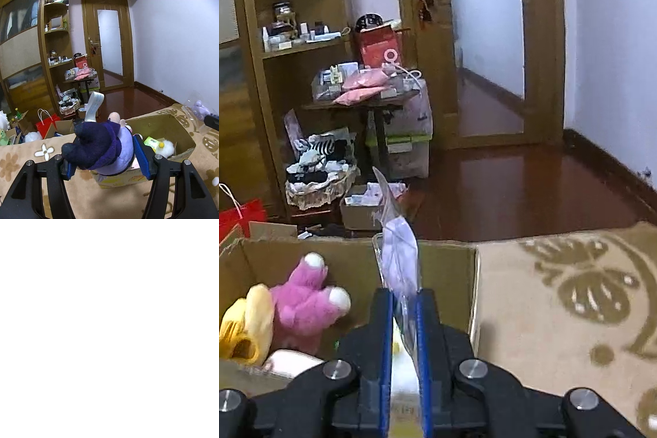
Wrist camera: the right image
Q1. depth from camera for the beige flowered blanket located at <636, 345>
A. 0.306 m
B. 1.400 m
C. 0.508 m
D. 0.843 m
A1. A. 0.306 m

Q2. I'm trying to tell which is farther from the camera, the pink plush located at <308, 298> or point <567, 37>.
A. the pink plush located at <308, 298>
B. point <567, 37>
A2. B. point <567, 37>

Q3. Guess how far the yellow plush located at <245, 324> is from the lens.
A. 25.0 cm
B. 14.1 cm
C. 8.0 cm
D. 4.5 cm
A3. A. 25.0 cm

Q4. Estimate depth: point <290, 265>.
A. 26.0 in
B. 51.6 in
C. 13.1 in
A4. C. 13.1 in

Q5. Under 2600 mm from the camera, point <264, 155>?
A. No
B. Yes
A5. B. Yes

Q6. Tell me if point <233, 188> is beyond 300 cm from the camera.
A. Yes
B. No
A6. B. No

